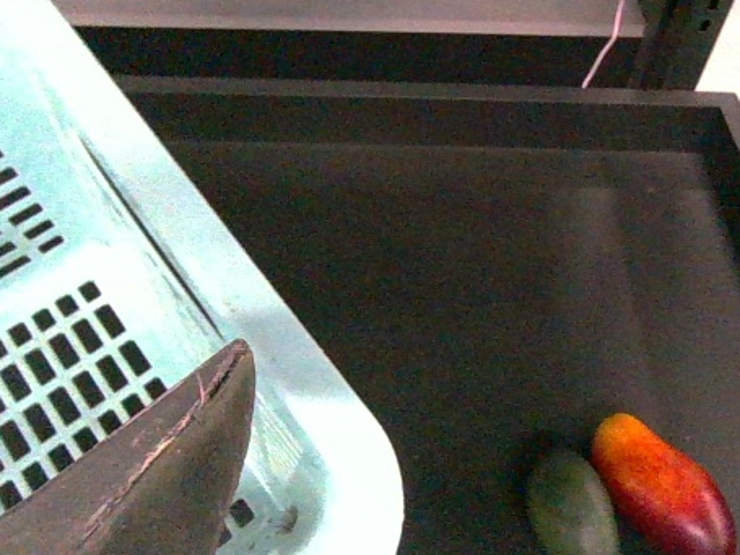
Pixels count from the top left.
Measured from the camera, the basket near x=100, y=280 is 0.382 metres away.
In the tool frame, the up-or-down offset from the tool line to the green fruit near x=570, y=503 is 0.318 metres down.
The approach-axis offset between the TCP and the green fruit near x=570, y=503 is 0.211 metres.
Compared with the jaws, the green fruit near x=570, y=503 is off to the right.
